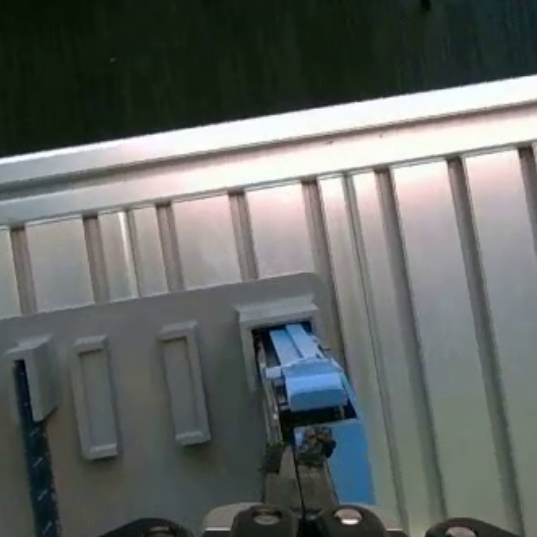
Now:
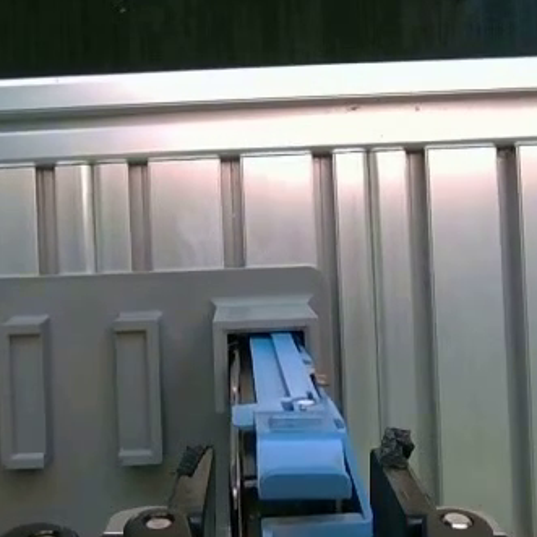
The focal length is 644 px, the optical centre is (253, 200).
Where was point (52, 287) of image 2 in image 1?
[107, 312]
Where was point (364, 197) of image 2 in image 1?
[346, 212]
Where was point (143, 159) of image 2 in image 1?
[167, 202]
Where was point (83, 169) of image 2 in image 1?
[120, 215]
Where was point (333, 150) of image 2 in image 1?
[317, 177]
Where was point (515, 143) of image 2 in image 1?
[460, 156]
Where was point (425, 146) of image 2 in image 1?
[390, 166]
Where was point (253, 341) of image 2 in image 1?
[273, 333]
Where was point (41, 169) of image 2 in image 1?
[87, 219]
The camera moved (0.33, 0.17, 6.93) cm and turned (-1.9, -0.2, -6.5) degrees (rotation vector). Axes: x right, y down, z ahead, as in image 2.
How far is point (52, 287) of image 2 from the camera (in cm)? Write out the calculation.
Same point in image 1: (107, 312)
Lens distortion: small
Without the rotation = (107, 312) rotated by (1.9, 0.2, 6.5) degrees = (100, 273)
Disparity in x = 100 - 52 = 48 px
Pixels from centre = 100 - 253 = -153 px
Depth = (focal length × move right - pixels from centre × move ahead) / disparity = (644 × 0.33 - (-153) × 6.93) / 48 = (212.52 - (-1060.29)) / 48 = 1272.81 / 48 = 26.5 cm
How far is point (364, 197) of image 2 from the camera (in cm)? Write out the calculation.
Same point in image 1: (346, 212)
Lens distortion: small
Without the rotation = (346, 212) rotated by (1.9, 0.2, 6.5) degrees = (348, 201)
Disparity in x = 348 - 364 = -16 px
Pixels from centre = 348 - 253 = 95 px
Depth = (focal length × move right - pixels from centre × move ahead) / disparity = (644 × 0.33 - 95 × 6.93) / (-16) = (212.52 - 658.35) / (-16) = -445.83 / (-16) = 27.9 cm
